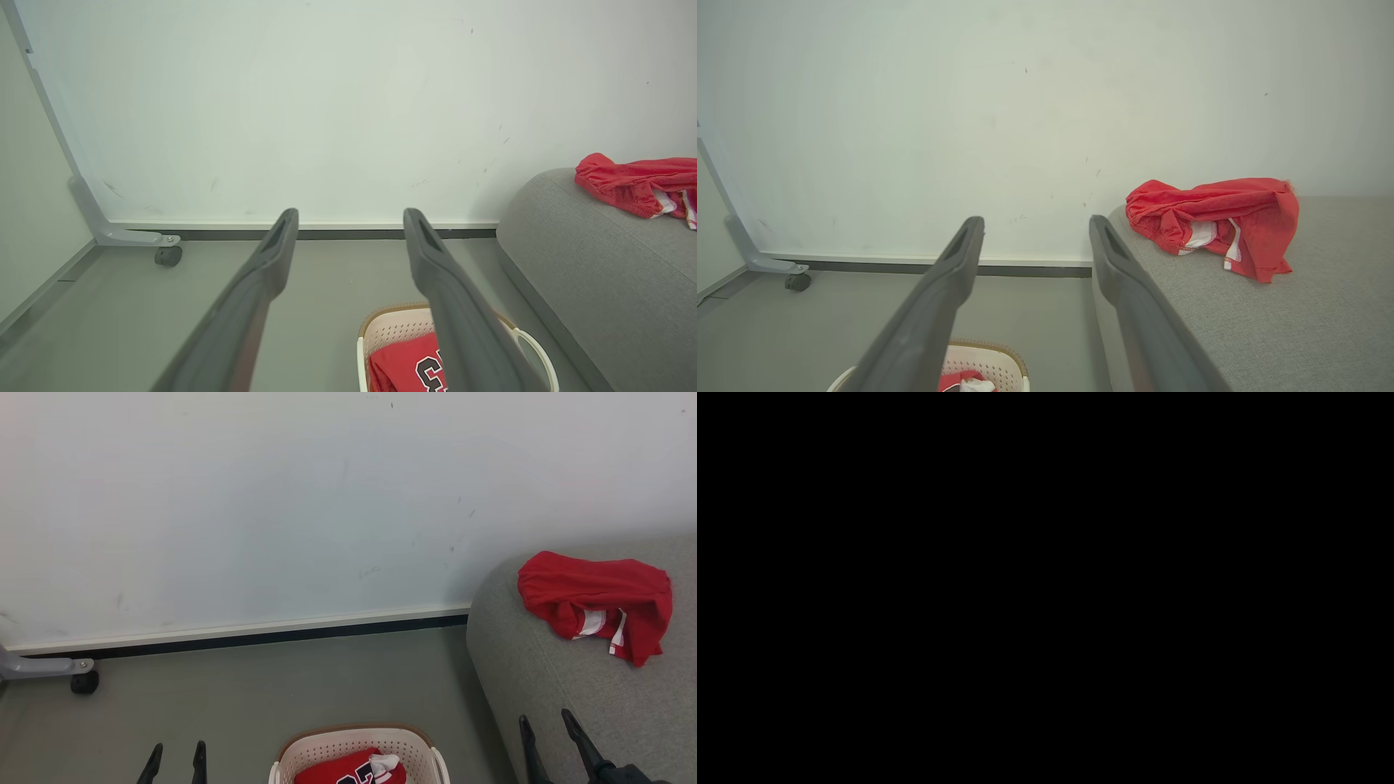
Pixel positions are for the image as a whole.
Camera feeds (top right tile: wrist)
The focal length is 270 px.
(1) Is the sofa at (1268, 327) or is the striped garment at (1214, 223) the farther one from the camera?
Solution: The striped garment is the more distant one.
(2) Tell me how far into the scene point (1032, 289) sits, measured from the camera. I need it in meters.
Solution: Roughly 0.785 m from the viewpoint.
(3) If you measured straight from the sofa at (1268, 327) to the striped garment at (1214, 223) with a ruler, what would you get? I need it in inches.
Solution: Just about 6.1 in.
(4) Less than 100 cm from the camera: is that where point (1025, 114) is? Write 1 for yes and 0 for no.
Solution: 1
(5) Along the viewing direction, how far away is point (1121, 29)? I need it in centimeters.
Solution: Point (1121, 29) sits about 54.4 cm away.
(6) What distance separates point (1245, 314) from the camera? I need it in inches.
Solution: Estimated at 10.9 in.
